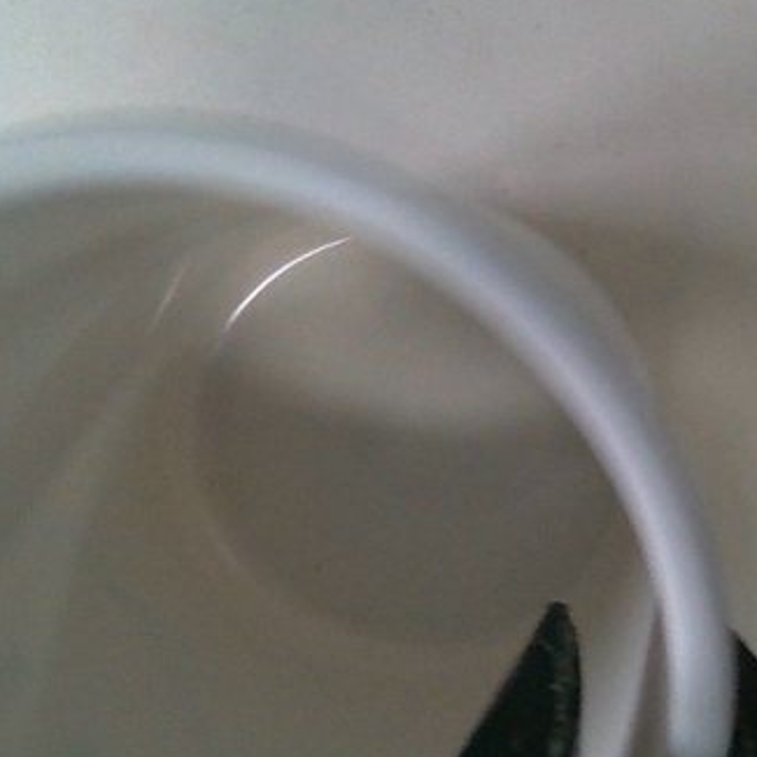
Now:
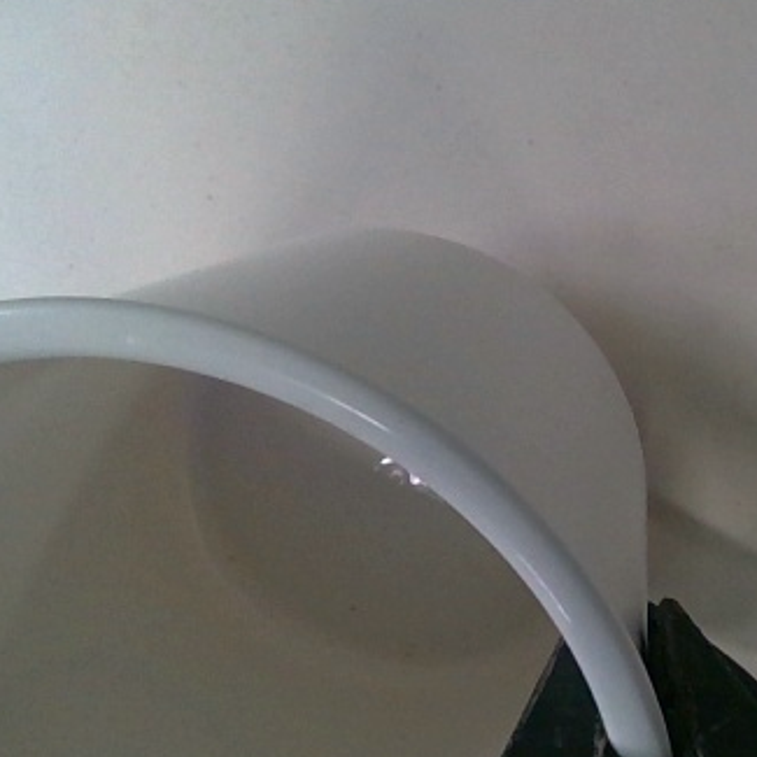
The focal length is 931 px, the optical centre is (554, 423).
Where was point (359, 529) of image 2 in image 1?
[494, 466]
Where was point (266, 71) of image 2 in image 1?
[243, 55]
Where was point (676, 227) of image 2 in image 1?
[700, 37]
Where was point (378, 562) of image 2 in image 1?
[524, 494]
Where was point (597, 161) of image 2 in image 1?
[597, 6]
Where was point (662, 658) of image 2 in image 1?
on the gripper
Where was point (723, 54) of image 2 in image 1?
out of view
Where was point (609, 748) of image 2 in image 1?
on the gripper
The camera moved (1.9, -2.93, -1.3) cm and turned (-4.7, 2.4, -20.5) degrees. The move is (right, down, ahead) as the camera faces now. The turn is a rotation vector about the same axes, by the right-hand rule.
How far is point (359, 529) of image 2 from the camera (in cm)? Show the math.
Same point in image 1: (494, 466)
Lens distortion: small
With the camera's turn undone = (494, 466) rotated by (4.7, -2.4, 20.5) degrees = (458, 360)
Disparity in y = 360 − 529 = -169 px
Pixels from centre = 360 − 423 = -63 px
Depth = (focal length × move down − pixels from centre × move ahead) / disparity = (931 × (-2.93) − (-63) × (-1.3)) / (-169) = (-2727.83 − 81.9) / (-169) = -2809.73 / (-169) = 16.6 cm
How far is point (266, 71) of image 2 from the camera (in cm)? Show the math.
Same point in image 1: (243, 55)
Lens distortion: small
With the camera's turn undone = (243, 55) rotated by (4.7, -2.4, 20.5) degrees = (358, -139)
Disparity in y = -139 − 71 = -210 px
Pixels from centre = -139 − 423 = -562 px
Depth = (focal length × move down − pixels from centre × move ahead) / disparity = (931 × (-2.93) − (-562) × (-1.3)) / (-210) = (-2727.83 − 730.6) / (-210) = -3458.43 / (-210) = 16.5 cm
